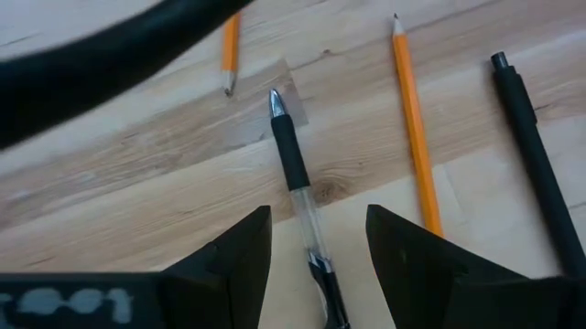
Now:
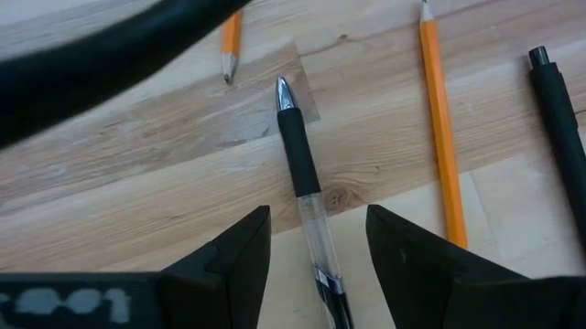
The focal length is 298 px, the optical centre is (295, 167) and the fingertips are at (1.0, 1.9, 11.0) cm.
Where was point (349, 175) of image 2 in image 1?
[335, 170]
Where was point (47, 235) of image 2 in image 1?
[80, 230]
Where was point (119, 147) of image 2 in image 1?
[138, 154]
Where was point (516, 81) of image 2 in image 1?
[482, 84]
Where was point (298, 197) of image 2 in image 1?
[290, 191]
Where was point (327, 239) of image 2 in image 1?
[317, 226]
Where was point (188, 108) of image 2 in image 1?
[195, 119]
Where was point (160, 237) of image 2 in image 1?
[176, 229]
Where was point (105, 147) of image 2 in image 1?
[126, 155]
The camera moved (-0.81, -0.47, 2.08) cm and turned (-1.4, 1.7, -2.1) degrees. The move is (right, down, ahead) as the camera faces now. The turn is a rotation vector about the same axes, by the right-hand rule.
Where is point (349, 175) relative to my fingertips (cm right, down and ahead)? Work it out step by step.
In image 1: (335, 170)
Lens distortion: small
Corrected for the turn = (335, 170) rotated by (1.4, -1.7, 2.1) degrees = (326, 164)
Shift in x = 326 − 349 = -23 px
Pixels from centre = 326 − 295 = 31 px
Depth = (focal length × move right − pixels from centre × move ahead) ÷ shift = (298 × (-0.81) − 31 × 2.08) ÷ (-23) = (-241.38 − 64.48) ÷ (-23) = -305.86 ÷ (-23) = 13.3 cm
Right of the camera = (x − centre x) × depth ÷ focal length = (349 − 295) × 13.3 ÷ 298 = 2.4 cm
Down from the camera = (y − centre y) × depth ÷ focal length = (175 − 167) × 13.3 ÷ 298 = 0.4 cm
From the fingertips = (right, down, depth) − fingertips = (2.4, 0.4, 13.3) − (1.0, 1.9, 11.0) = (1.4, -1.5, 2.3) cm
Would closing now pinch that exact spot? no
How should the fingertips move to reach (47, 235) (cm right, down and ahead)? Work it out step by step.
In image 1: (80, 230)
Lens distortion: small
Corrected for the turn = (80, 230) rotated by (1.4, -1.7, 2.1) degrees = (65, 216)
Shift in y = 216 − 235 = -19 px
Pixels from centre = 216 − 167 = 49 px
Depth = (focal length × move down − pixels from centre × move ahead) ÷ shift = (298 × (-0.47) − 49 × 2.08) ÷ (-19) = (-140.06 − 101.92) ÷ (-19) = -241.98 ÷ (-19) = 12.7 cm
Right of the camera = (x − centre x) × depth ÷ focal length = (47 − 295) × 12.7 ÷ 298 = -10.6 cm
Down from the camera = (y − centre y) × depth ÷ focal length = (235 − 167) × 12.7 ÷ 298 = 2.9 cm
From the fingertips = (right, down, depth) − fingertips = (-10.6, 2.9, 12.7) − (1.0, 1.9, 11.0) = (-11.6, 1.0, 1.7) cm
Would closing now pinch that exact spot? no
